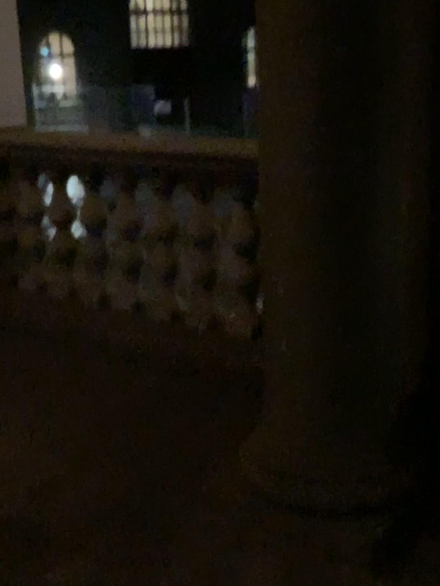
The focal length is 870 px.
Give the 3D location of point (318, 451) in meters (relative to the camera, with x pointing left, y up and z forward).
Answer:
(-0.28, -0.44, 2.47)

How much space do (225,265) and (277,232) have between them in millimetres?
1219

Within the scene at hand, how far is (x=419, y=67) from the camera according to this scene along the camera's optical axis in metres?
2.62

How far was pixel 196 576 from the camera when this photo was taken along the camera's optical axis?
2359 mm

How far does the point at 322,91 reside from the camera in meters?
2.20

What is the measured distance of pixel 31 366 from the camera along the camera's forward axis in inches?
155

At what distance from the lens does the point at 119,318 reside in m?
3.99

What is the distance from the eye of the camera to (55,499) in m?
2.77

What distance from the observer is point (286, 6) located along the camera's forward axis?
2.17 m

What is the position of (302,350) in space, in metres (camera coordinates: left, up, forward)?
(-0.23, -0.16, 2.41)

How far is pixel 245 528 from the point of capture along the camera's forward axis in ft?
8.25

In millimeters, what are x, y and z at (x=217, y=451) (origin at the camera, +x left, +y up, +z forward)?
(10, -554, 3087)

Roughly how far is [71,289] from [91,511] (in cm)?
172

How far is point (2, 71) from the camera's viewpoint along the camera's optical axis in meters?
4.62
